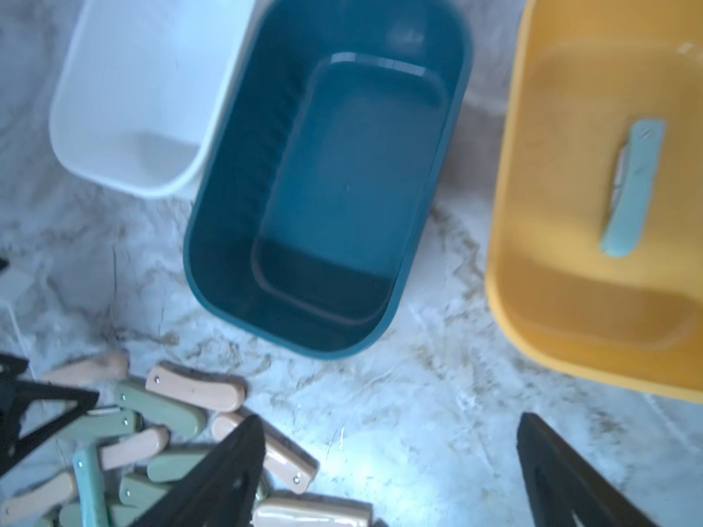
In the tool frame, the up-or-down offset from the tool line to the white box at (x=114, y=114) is 8 cm up.
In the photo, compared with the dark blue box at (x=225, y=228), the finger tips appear lower.
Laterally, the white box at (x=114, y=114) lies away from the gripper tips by 27 cm to the left.
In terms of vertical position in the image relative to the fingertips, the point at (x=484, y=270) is further up.
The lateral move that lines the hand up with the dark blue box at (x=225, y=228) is 13 cm to the left.
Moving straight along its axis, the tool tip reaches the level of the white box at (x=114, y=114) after 25 cm.
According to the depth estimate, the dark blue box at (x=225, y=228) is 23 cm from the camera.
